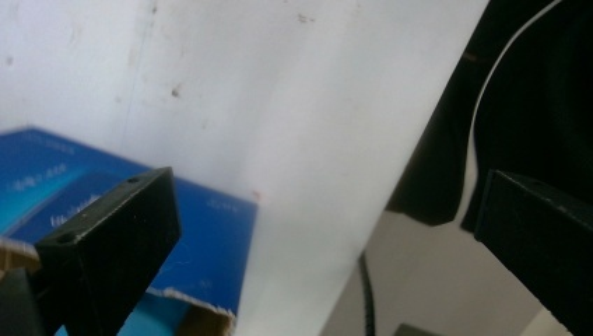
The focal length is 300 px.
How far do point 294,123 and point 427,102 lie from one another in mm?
142

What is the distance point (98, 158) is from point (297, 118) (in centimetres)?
20.3

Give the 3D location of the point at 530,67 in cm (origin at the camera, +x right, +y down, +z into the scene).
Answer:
(26.8, -11.5, 34.5)

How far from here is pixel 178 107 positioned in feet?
1.012

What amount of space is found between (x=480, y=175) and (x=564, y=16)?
19.8 cm

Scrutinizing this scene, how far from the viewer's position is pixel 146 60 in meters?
0.293

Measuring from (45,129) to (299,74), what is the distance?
26.7 centimetres

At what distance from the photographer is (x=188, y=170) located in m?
0.330

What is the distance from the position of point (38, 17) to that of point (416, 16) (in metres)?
0.353

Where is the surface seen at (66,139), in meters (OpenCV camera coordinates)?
(-0.238, -0.030, 0.311)

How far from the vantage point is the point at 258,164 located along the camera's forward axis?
0.332m

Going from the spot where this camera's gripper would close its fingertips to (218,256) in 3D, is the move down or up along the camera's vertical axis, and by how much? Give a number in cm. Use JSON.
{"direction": "down", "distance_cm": 6.2}

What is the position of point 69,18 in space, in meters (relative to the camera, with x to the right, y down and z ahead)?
(-0.211, -0.139, 0.279)

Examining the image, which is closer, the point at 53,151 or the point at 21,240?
the point at 21,240

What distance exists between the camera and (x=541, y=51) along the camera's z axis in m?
0.337

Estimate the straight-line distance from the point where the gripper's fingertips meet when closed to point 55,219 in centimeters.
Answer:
19.3

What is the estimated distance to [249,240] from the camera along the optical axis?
274mm

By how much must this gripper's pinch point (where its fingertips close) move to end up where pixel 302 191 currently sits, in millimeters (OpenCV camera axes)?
(-3, 18, 231)

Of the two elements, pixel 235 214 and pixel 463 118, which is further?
pixel 463 118

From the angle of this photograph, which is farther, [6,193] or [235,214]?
[235,214]

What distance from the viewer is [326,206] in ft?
1.153

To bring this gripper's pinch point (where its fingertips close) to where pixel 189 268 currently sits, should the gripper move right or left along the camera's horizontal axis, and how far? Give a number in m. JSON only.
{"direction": "left", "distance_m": 0.086}

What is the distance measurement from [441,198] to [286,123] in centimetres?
27.2

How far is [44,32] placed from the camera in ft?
0.925

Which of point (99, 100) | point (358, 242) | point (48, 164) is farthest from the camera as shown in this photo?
point (358, 242)

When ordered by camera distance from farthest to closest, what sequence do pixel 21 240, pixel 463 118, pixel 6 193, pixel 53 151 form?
pixel 463 118
pixel 53 151
pixel 6 193
pixel 21 240

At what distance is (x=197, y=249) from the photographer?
0.775ft
